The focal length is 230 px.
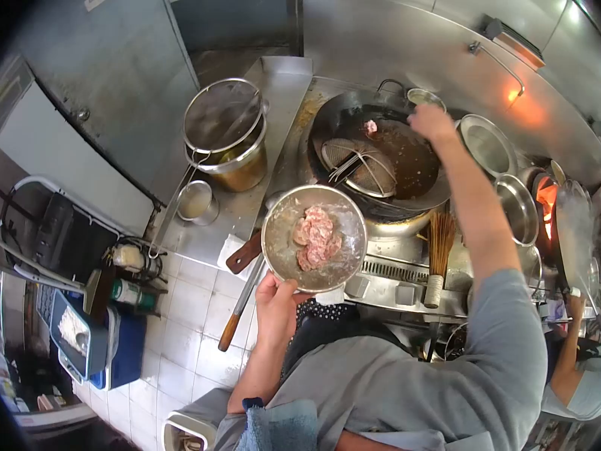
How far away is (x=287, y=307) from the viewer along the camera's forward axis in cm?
33.1

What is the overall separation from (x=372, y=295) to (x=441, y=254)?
243mm

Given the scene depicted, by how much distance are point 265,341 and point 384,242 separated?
51.7cm

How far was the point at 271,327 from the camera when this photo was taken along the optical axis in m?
0.318

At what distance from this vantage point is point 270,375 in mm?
325

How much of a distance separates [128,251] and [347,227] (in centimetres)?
116.8

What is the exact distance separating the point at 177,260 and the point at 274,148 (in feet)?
3.553

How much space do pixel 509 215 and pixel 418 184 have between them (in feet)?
1.232

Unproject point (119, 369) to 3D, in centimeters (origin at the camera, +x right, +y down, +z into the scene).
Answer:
(-105.7, 81.8, 81.2)

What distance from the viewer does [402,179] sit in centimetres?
58.3

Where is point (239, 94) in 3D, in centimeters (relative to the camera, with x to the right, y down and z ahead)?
(-17.9, -37.9, 57.4)

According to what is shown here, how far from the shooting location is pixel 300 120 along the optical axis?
841 millimetres

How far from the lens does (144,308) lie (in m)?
1.192

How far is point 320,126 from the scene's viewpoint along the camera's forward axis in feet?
1.895

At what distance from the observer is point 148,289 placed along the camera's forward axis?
1250 millimetres

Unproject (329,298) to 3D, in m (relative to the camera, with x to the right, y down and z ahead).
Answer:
(0.072, 0.183, 0.558)

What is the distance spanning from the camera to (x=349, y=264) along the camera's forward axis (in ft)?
1.292
